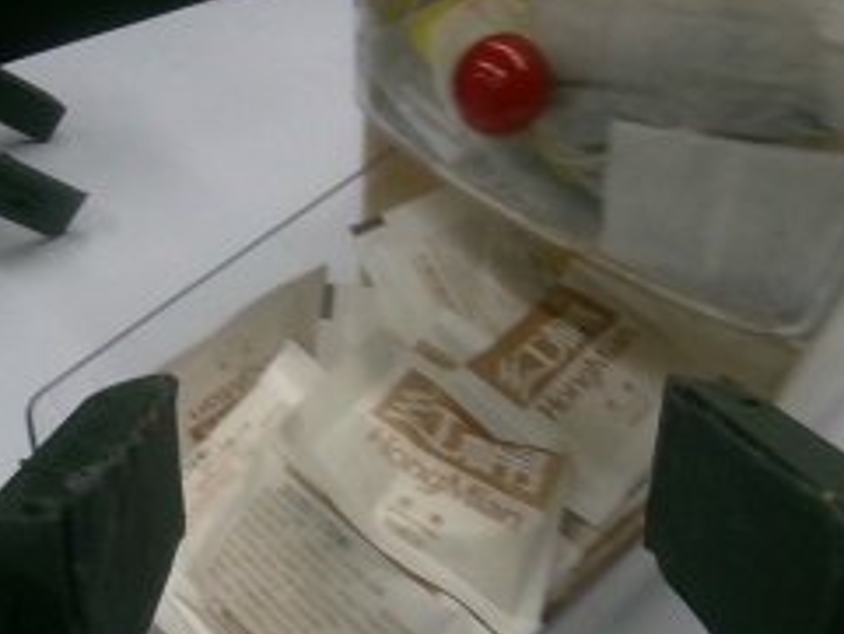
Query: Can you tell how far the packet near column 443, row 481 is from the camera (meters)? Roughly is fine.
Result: 0.16
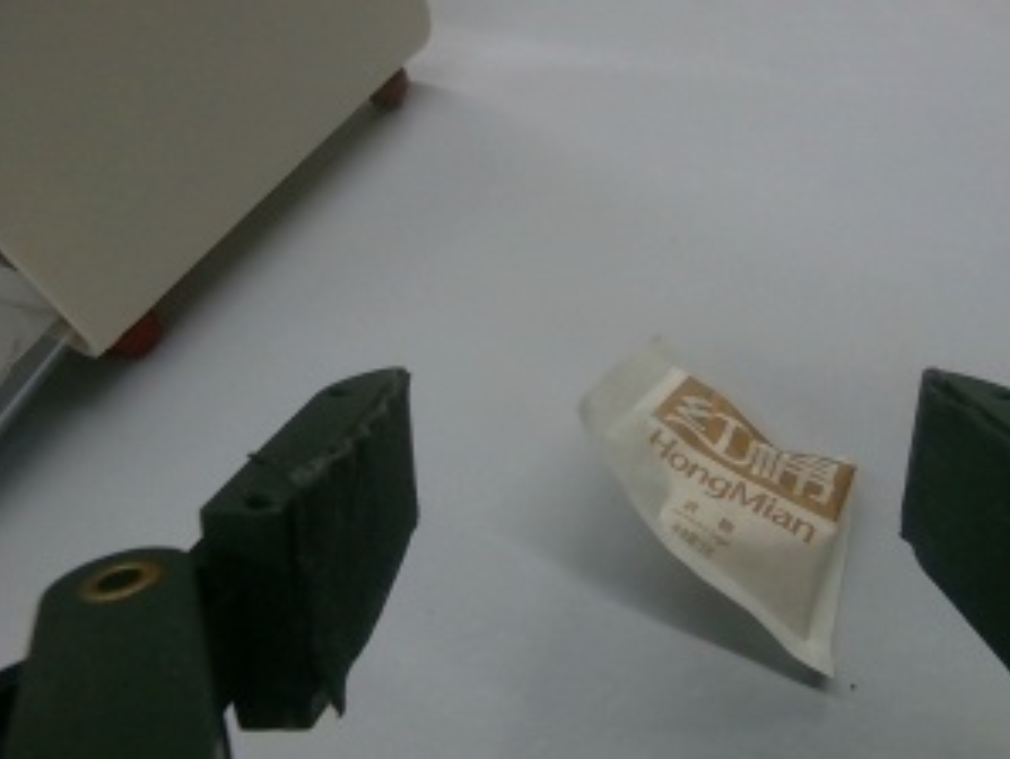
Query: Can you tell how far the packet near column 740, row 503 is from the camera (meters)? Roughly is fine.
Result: 0.15
